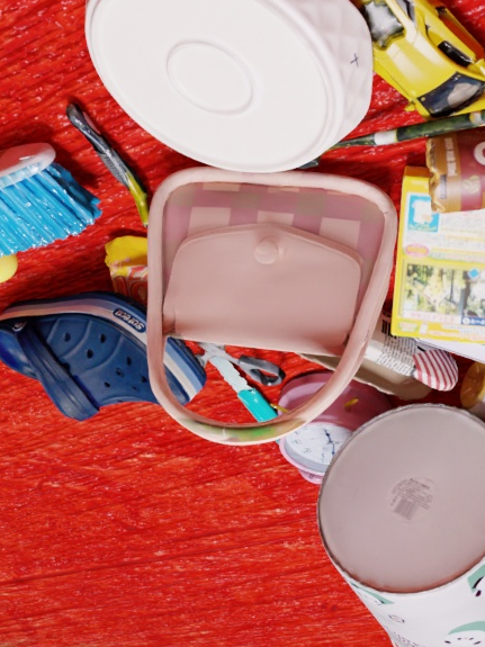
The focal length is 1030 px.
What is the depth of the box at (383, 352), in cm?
91.9
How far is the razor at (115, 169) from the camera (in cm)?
82.6
